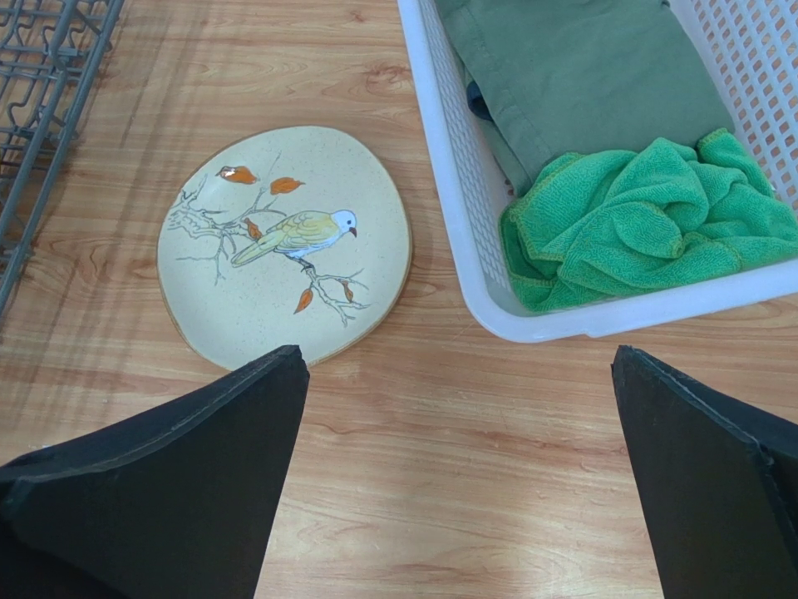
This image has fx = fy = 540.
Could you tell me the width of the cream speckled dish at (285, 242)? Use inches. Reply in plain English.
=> The physical width of the cream speckled dish at (285, 242) comes out to 7.6 inches.
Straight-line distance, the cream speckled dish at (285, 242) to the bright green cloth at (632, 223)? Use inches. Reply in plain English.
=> The distance of the cream speckled dish at (285, 242) from the bright green cloth at (632, 223) is about 10.4 inches.
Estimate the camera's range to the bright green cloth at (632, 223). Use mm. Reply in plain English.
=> The z-distance from the camera to the bright green cloth at (632, 223) is 319 millimetres.
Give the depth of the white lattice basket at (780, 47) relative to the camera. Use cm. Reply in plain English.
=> The camera sees the white lattice basket at (780, 47) at a depth of 36.2 centimetres.
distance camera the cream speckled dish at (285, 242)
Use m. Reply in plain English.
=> From where the picture was taken, the cream speckled dish at (285, 242) is about 0.425 metres away.
